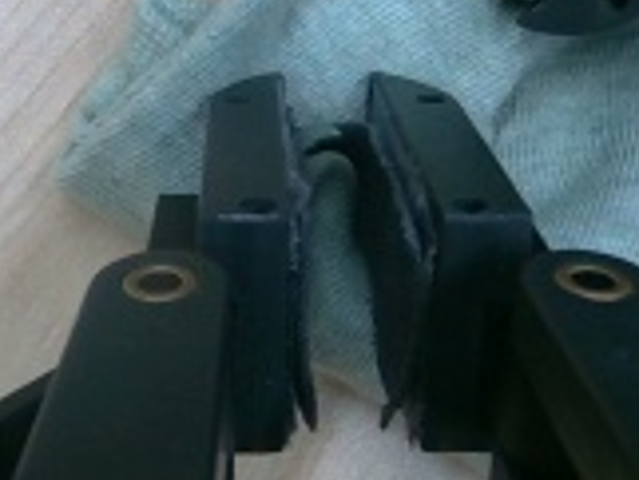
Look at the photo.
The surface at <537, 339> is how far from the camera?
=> About 2.5 inches
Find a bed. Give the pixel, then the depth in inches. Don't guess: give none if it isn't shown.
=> none
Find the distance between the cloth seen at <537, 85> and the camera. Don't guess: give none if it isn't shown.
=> About 4.0 inches
